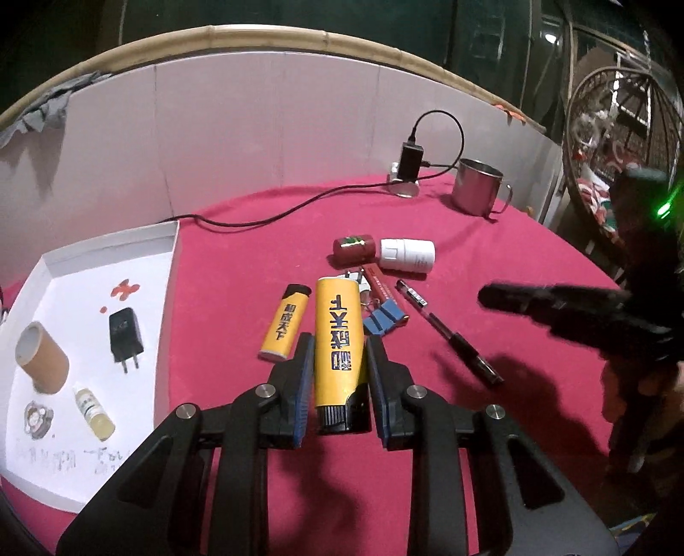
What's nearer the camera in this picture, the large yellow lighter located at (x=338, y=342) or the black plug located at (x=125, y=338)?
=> the large yellow lighter
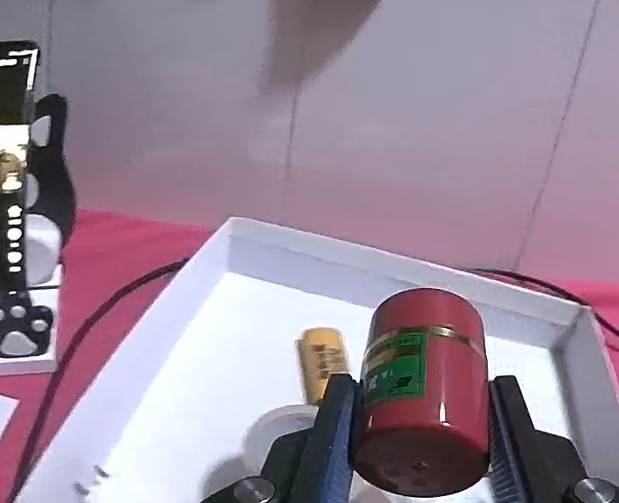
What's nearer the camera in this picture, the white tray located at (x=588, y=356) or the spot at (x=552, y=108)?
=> the white tray located at (x=588, y=356)
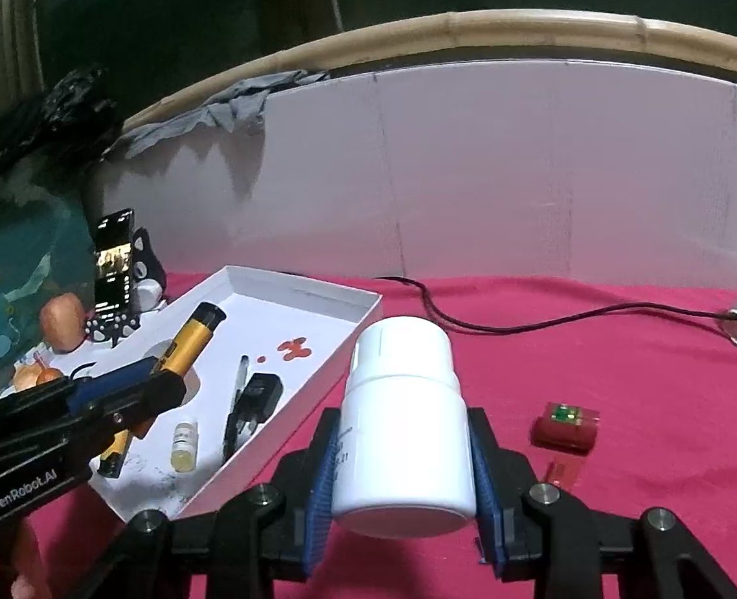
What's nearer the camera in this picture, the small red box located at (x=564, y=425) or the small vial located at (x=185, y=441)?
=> the small red box
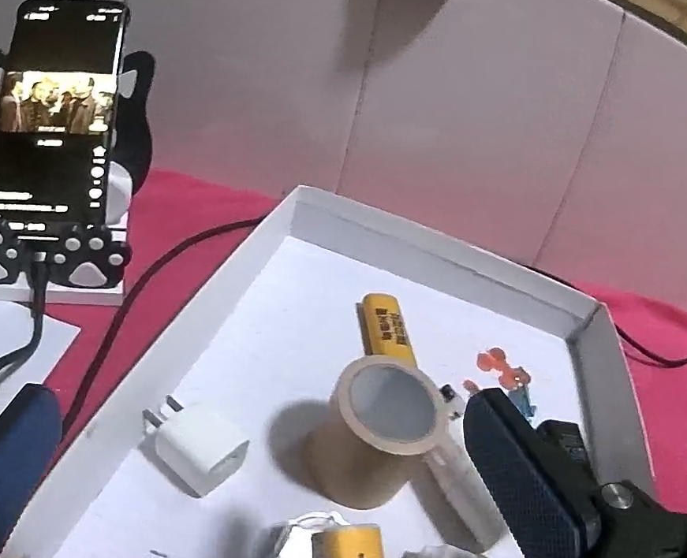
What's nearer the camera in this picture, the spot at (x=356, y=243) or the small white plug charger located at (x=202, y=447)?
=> the small white plug charger located at (x=202, y=447)
